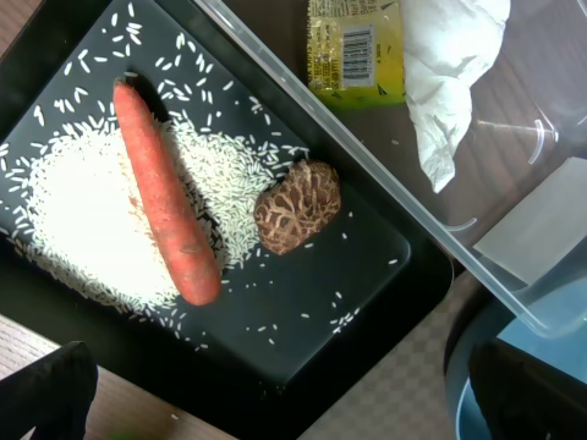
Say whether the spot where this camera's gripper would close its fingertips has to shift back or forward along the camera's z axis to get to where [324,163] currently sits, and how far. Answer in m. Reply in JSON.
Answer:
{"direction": "forward", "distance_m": 0.148}

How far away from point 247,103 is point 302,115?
0.034 meters

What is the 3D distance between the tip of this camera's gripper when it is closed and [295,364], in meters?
0.227

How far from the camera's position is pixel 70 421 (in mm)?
84

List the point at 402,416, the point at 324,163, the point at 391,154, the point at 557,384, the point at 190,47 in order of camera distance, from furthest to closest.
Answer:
1. the point at 402,416
2. the point at 391,154
3. the point at 324,163
4. the point at 190,47
5. the point at 557,384

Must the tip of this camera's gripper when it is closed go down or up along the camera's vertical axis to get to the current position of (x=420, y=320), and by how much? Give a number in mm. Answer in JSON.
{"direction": "down", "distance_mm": 34}

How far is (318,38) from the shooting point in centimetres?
20.8

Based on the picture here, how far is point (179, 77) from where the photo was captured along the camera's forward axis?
22.1 centimetres

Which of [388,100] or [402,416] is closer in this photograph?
[388,100]

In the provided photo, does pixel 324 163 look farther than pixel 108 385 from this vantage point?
No

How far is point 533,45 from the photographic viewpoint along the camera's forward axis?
25.9cm

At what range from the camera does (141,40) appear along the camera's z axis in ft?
0.693

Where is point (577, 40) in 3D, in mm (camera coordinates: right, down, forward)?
(188, -118, 264)

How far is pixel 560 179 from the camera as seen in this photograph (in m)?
0.277

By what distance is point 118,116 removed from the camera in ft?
0.677

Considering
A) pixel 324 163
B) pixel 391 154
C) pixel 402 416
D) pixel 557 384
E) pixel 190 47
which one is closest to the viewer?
pixel 557 384

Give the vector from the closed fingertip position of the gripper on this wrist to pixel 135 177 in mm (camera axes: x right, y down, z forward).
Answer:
(-85, -57, 124)

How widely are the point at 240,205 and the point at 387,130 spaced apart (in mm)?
107

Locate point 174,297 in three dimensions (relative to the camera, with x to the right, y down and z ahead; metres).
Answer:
(-0.081, 0.053, 0.267)

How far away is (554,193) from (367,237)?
130mm

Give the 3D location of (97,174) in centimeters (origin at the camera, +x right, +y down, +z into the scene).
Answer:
(-11.5, -2.7, 22.9)

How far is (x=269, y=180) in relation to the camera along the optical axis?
0.252 metres

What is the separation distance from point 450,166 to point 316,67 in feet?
0.349

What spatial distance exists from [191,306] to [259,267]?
0.055m

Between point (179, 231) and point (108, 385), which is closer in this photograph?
point (179, 231)

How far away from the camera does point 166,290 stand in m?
0.264

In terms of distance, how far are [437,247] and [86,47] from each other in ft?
0.789
